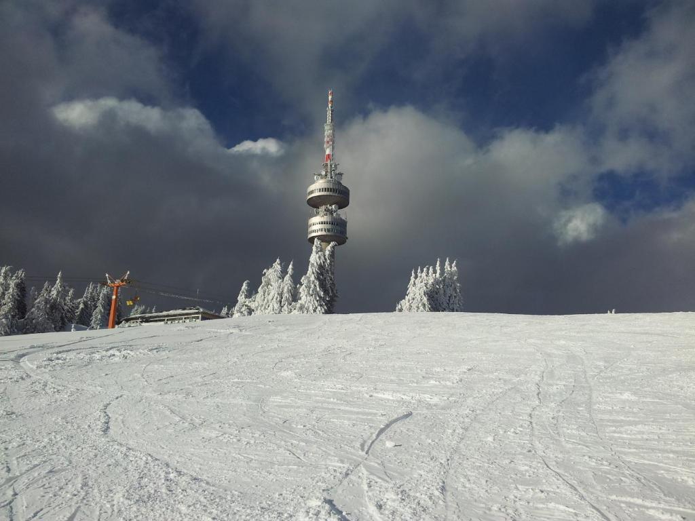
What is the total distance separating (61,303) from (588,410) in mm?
86422

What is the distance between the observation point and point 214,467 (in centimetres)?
613

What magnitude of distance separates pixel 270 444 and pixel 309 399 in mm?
2705

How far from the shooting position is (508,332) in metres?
19.4

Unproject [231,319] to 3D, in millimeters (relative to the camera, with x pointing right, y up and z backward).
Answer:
(-7655, -3929, -28266)

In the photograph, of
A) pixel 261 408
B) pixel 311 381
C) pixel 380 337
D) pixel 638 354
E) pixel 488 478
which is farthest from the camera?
pixel 380 337

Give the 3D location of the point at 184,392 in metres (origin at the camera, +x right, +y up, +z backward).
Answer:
(-4.05, -3.28, -10.61)

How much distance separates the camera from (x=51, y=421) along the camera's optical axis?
8203mm

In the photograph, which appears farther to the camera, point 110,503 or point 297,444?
point 297,444

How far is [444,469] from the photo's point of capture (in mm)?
6000

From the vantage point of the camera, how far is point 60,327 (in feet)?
245

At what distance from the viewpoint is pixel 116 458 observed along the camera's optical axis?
642 centimetres

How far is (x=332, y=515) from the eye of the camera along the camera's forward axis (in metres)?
4.73

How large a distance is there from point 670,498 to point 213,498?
5503mm

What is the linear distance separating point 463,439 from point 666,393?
5.98 meters

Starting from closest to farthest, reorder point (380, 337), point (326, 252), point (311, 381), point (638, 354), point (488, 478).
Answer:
1. point (488, 478)
2. point (311, 381)
3. point (638, 354)
4. point (380, 337)
5. point (326, 252)

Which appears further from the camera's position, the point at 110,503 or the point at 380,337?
the point at 380,337

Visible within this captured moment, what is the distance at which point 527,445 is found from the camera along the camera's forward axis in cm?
687

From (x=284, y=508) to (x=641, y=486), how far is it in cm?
451

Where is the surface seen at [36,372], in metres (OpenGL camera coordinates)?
(-9.30, -3.36, -12.80)

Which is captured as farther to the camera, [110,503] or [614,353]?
[614,353]

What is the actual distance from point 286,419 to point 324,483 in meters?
2.94

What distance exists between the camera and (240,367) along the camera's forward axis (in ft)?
44.8
